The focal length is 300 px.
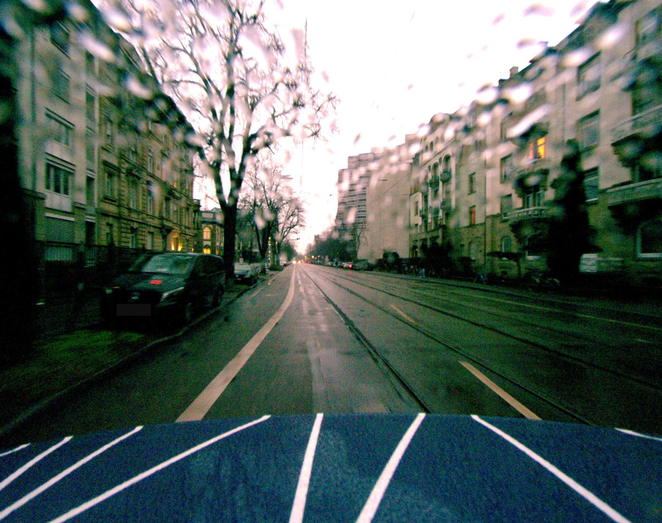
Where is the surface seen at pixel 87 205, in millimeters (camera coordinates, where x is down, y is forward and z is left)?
(-3648, 19181, 15923)

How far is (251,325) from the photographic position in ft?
26.1

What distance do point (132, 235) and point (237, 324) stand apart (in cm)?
2204

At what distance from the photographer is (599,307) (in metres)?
11.5

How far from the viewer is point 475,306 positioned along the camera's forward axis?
11.2 m

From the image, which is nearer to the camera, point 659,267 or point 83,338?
point 83,338

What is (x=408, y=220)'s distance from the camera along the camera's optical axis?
5537cm

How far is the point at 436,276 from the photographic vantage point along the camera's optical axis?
27.0 meters

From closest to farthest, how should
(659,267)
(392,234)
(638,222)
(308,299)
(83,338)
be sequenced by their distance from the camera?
(83,338) < (308,299) < (659,267) < (638,222) < (392,234)

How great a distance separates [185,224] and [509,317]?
35.7 meters

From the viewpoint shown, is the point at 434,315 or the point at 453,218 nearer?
the point at 434,315

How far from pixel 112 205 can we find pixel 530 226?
104 feet

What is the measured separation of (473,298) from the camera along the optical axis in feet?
44.3

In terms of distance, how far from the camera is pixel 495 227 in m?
28.5

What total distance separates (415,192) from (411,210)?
10.3ft

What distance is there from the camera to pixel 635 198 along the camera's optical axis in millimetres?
15764

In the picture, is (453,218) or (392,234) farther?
(392,234)

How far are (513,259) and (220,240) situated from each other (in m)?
45.4

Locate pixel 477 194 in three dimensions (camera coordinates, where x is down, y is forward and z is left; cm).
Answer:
(-688, 3146, -1497)

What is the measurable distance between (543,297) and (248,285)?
53.3 feet

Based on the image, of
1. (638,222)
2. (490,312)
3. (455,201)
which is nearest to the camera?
(490,312)

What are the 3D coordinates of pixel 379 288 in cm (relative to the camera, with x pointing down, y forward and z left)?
(158, 1750, -277)

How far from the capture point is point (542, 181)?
22282 millimetres
